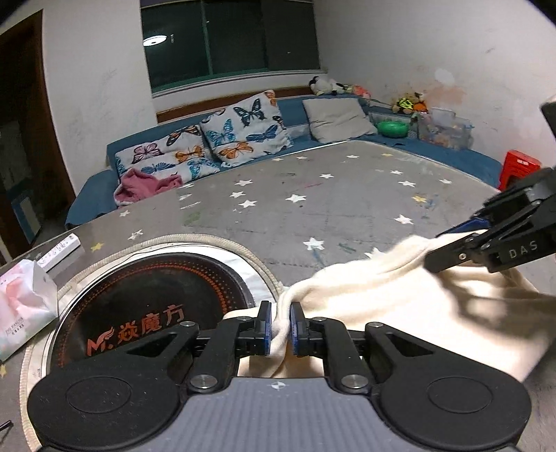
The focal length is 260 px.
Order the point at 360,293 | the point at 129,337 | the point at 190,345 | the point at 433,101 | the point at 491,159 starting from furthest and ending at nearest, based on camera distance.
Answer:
the point at 433,101, the point at 491,159, the point at 129,337, the point at 360,293, the point at 190,345

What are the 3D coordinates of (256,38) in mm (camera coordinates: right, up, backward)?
(-251, 2236, -2150)

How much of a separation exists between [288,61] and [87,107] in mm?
2209

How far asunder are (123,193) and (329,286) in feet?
4.67

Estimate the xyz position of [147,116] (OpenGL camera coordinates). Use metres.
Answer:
(-0.947, 0.918, -1.524)

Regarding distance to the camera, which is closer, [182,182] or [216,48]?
[182,182]

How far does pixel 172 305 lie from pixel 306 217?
0.19 meters

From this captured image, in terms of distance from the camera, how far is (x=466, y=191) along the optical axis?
0.35 metres

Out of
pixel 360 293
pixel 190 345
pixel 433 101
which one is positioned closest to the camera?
pixel 190 345

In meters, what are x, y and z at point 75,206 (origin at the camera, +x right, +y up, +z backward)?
(-0.938, 0.175, -0.909)

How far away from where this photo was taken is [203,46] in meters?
1.96

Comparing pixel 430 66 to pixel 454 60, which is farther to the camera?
pixel 430 66

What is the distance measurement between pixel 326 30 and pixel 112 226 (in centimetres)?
320.3

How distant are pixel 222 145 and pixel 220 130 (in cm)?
10.9

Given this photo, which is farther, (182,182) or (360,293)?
(182,182)

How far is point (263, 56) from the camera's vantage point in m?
2.30

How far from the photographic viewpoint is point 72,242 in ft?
1.08

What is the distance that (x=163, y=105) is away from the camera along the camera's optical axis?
189.0 centimetres

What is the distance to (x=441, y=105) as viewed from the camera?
1655 millimetres

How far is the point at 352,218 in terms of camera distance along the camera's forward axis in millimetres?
316

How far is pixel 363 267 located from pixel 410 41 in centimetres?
250.5

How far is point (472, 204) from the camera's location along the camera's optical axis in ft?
1.04

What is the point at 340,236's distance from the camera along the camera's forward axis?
0.29m
